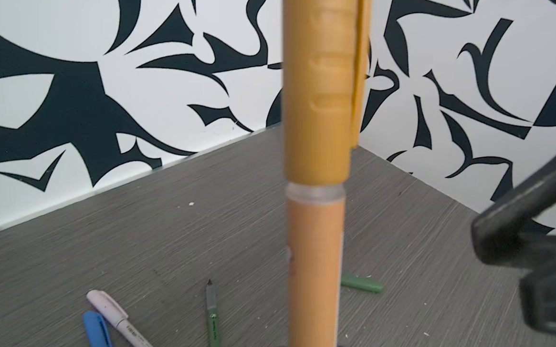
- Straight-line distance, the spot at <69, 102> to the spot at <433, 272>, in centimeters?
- 58.8 centimeters
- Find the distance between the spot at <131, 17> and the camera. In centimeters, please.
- 50.9 centimeters
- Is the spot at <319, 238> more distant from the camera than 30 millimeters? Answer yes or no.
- Yes
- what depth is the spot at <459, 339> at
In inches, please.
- 15.0 inches
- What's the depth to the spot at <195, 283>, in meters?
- 0.422 meters
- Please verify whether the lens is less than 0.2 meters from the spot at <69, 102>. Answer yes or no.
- No
